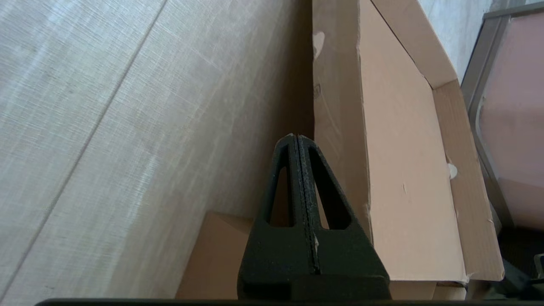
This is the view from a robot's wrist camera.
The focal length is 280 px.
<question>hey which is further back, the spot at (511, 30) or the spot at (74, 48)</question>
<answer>The spot at (511, 30) is the more distant one.</answer>
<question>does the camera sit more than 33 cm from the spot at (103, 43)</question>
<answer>no</answer>
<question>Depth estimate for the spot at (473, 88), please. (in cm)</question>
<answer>That's 52.3 cm.</answer>
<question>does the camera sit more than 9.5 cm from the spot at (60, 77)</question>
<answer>yes</answer>
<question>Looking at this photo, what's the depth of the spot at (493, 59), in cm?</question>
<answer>Approximately 50.9 cm.</answer>
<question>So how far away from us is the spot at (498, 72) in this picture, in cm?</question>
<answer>I'd estimate 50.8 cm.</answer>
